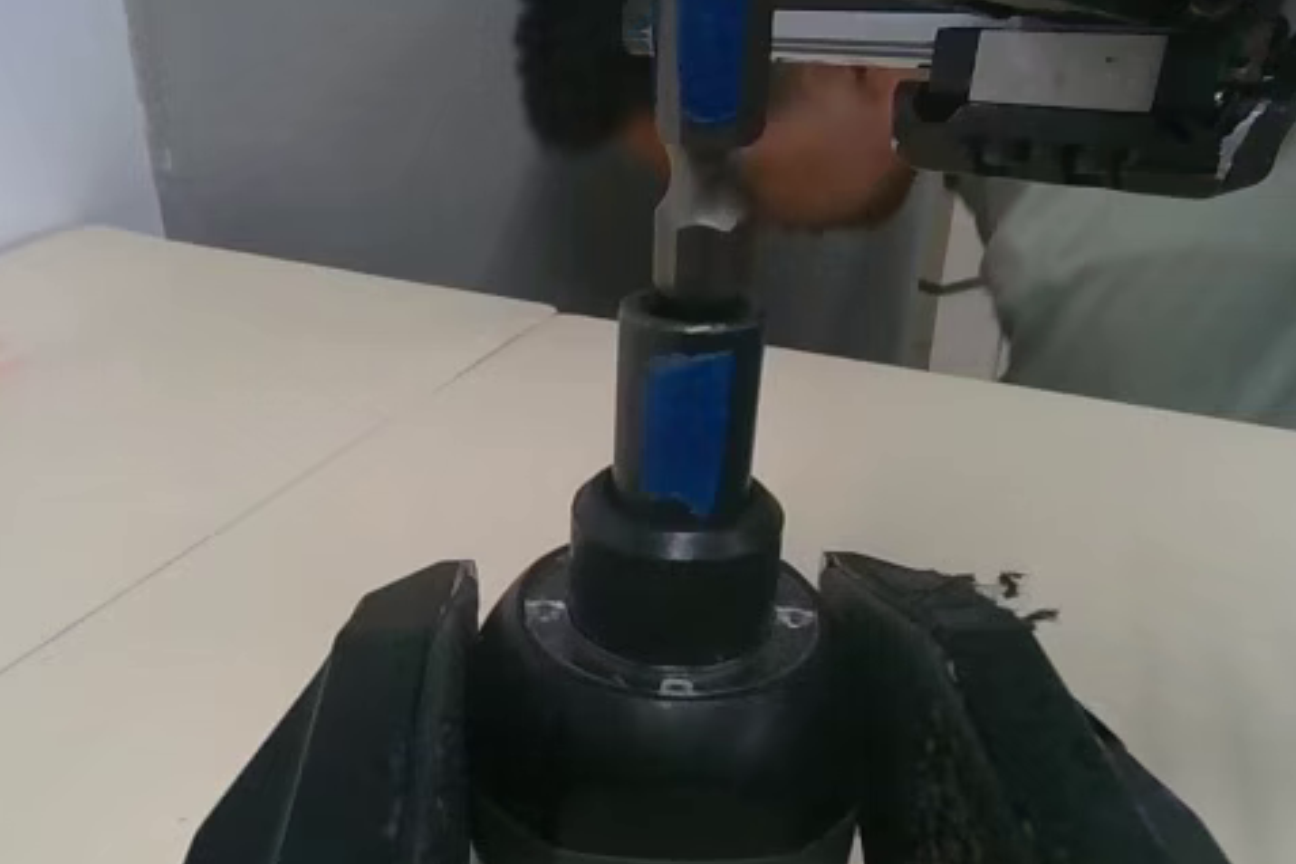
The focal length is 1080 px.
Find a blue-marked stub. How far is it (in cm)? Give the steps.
Position in the image: (686, 417)
Edge pixels: (684, 503), (689, 356)
Size in pixels = sqrt((689 - 684)^2 + (503 - 356)^2) = 147 px
Physical size ≈ 1.1 cm
Depth = focal length * physical size / size in pixels = 1080 * 1.1 / 147 = 8.1 cm
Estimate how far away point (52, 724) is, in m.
0.284
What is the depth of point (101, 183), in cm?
73.7
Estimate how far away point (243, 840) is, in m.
0.064
